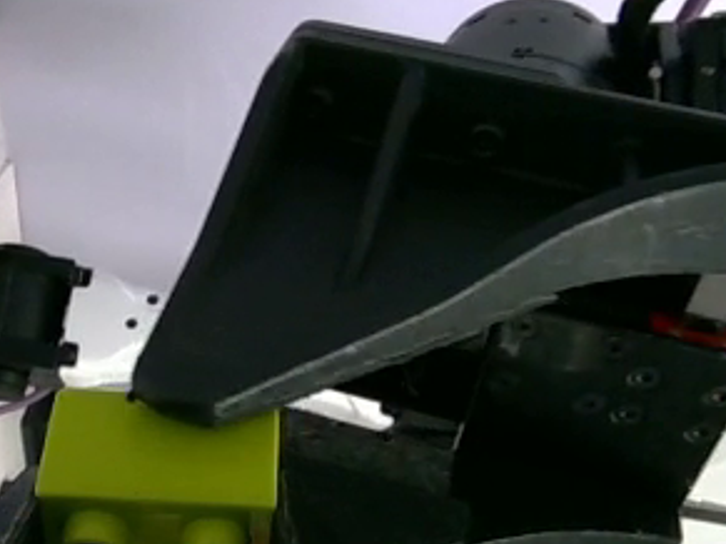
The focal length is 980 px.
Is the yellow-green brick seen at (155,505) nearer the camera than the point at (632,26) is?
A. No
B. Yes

B

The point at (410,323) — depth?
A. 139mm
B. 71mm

A

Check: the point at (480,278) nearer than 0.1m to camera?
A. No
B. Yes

A

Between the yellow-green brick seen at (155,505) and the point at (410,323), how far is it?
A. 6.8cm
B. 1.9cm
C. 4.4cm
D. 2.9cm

C

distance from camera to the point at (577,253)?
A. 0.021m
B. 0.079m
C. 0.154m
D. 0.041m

C

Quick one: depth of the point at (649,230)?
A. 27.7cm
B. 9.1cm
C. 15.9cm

C

